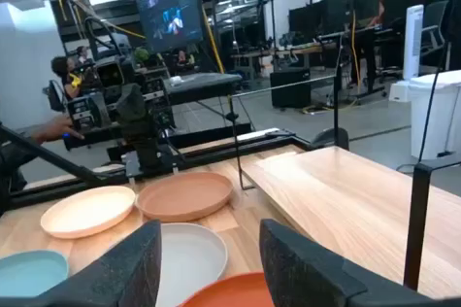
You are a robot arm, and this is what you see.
left or right: gripper position relative to the blue plate at (25, 273) in the image?
Right.
which way vertically in the image should the gripper go to back away from the blue plate at (25, 273), down or up?
Up.
